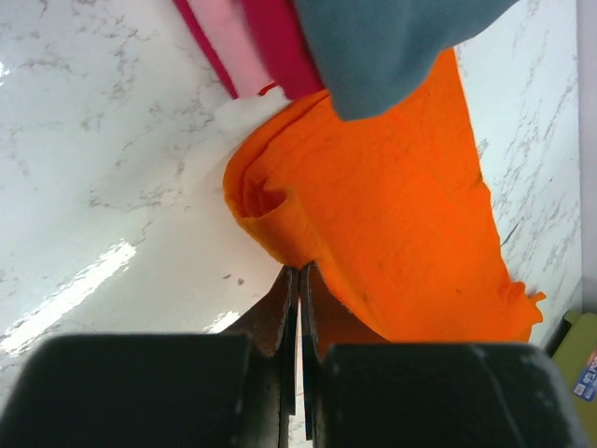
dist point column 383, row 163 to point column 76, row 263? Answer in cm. 23.1
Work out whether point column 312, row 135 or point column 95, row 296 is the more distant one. point column 312, row 135
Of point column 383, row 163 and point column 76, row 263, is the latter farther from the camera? Nope.
